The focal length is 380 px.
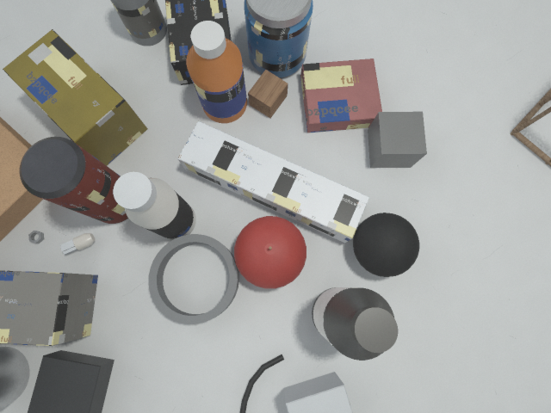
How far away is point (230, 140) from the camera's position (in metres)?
0.411

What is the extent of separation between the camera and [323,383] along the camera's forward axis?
14.73 inches

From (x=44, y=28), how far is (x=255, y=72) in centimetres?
27.4

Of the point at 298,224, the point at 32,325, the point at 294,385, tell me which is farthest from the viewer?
the point at 298,224

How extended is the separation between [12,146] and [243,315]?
0.310 metres

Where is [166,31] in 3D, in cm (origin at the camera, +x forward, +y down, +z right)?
(48.5, -22.2, -13.8)

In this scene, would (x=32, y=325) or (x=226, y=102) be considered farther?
(x=226, y=102)

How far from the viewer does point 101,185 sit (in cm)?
34.4

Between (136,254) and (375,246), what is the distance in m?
0.259

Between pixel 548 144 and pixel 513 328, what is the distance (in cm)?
22.3

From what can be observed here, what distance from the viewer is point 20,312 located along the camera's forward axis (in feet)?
1.125

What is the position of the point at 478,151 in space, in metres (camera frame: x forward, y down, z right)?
(0.457, -0.066, 0.242)

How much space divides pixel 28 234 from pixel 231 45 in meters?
0.302

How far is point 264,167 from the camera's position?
0.405 metres

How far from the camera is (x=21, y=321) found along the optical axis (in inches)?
13.45

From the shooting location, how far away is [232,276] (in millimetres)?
400

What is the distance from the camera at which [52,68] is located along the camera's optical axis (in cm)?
39.1

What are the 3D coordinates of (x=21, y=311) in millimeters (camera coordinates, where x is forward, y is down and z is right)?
(343, 94, -228)

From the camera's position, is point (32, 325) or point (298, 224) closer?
point (32, 325)

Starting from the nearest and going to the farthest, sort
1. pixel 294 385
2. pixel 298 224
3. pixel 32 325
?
pixel 32 325, pixel 294 385, pixel 298 224

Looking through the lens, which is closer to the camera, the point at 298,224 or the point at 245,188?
the point at 245,188

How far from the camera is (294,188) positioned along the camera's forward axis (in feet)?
1.316

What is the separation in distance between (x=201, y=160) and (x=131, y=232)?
11.8 cm
